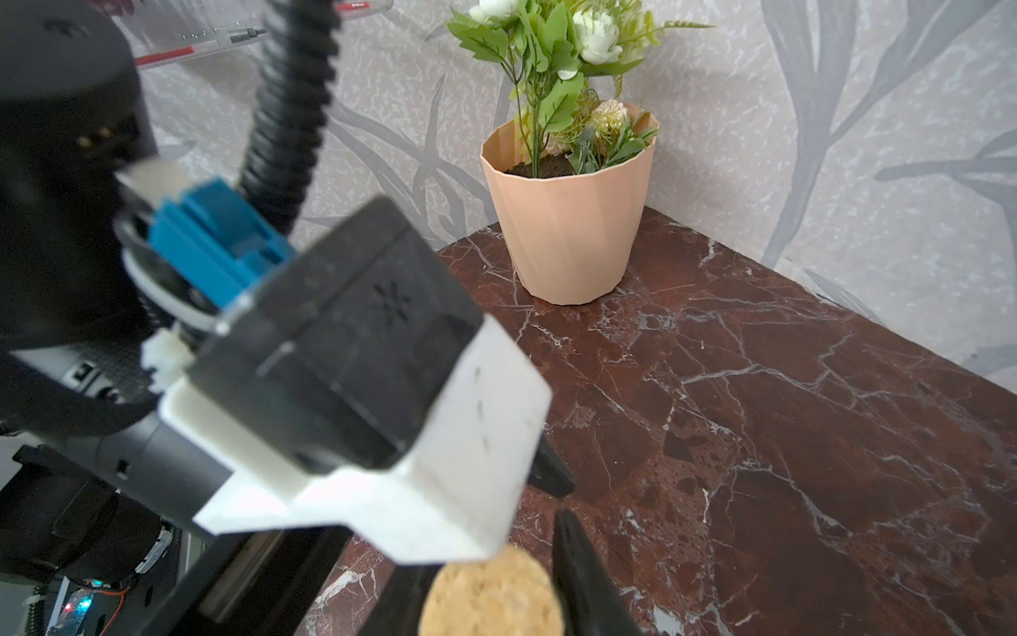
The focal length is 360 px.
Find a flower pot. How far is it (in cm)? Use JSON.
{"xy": [570, 219], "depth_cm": 37.6}
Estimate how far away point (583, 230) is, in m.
0.386
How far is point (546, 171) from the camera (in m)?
0.467
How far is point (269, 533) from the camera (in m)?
0.100
